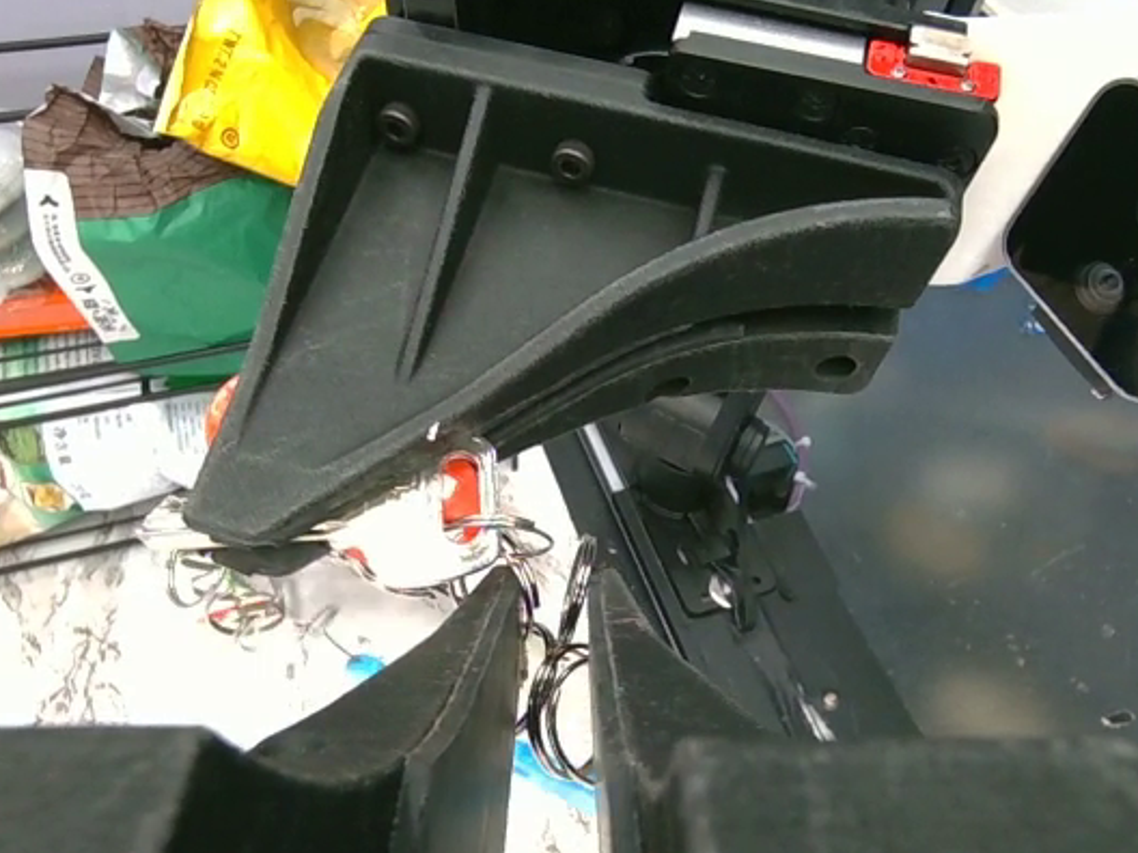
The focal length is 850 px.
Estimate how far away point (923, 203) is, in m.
0.12
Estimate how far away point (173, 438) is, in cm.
50.6
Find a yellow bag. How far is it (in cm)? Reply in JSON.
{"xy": [274, 29], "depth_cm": 38.6}
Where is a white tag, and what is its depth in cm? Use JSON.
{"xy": [63, 257], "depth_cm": 38.3}
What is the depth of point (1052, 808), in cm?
3.2
